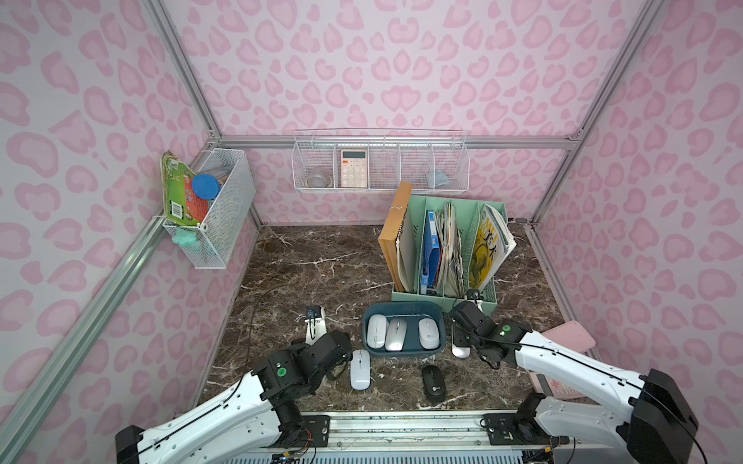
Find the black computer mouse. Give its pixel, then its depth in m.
(434, 386), 0.797 m
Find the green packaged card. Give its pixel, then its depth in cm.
(182, 205), 70.6 cm
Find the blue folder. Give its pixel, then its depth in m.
(431, 254), 0.869 m
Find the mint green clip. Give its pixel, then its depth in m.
(183, 236), 0.642 m
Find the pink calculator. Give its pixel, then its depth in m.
(354, 168), 0.959 m
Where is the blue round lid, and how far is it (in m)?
(206, 186), 0.761 m
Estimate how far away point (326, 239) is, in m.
1.183
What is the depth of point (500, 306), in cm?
98.0
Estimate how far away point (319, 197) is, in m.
1.173
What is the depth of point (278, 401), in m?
0.500
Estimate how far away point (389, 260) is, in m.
0.795
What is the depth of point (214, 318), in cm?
97.4
